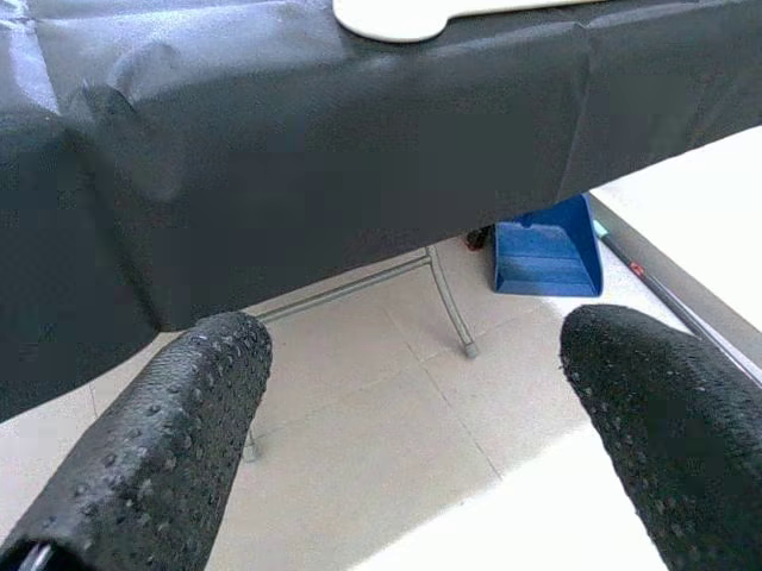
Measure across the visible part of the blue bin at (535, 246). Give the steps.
True size ≈ 20.0 cm
Edges: (495, 246), (598, 246)
Size in pixels = 598 − 495 = 103 px
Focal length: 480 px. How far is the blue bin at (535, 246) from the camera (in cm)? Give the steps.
Distance = focal length × true size / size in pixels = 480 × 20.0 / 103 = 93.2 cm
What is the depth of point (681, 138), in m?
0.436
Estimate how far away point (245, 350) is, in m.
0.089
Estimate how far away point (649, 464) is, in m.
0.074
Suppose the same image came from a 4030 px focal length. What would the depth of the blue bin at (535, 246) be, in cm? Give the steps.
Distance = focal length × true size / size in pixels = 4030 × 20.0 / 103 = 782.5 cm
